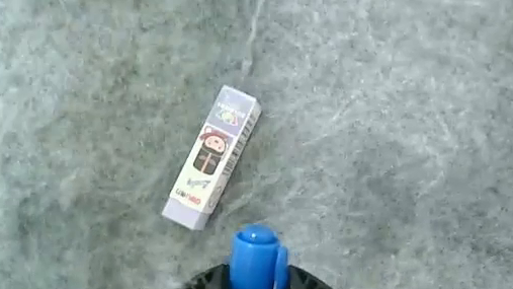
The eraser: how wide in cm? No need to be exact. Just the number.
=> 2
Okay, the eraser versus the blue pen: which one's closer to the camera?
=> blue pen
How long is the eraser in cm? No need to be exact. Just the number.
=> 6
